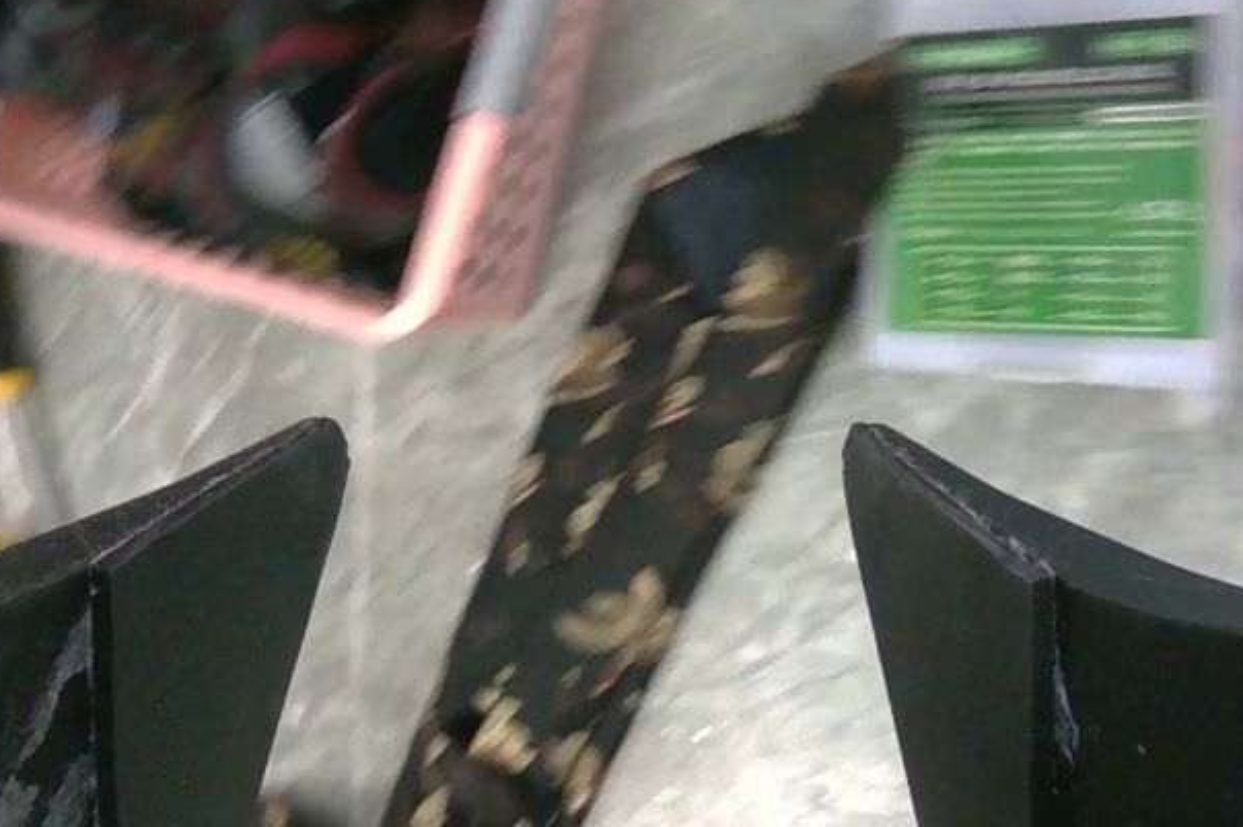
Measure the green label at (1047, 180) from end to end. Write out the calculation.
Actual span ≈ 7.8 cm
Endpoints: (1045, 334), (1050, 29)
Apparent span = √((1050 − 1045)² + (334 − 29)²) = 305 px
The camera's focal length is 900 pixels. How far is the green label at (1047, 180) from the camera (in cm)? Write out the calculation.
Depth = focal length × actual span / apparent span = 900 × 7.8 / 305 = 23.0 cm
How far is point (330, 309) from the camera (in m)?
0.25
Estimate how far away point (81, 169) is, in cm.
38.9
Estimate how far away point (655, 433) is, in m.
0.29
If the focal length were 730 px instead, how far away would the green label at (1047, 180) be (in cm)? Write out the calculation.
Depth = focal length × actual span / apparent span = 730 × 7.8 / 305 = 18.7 cm
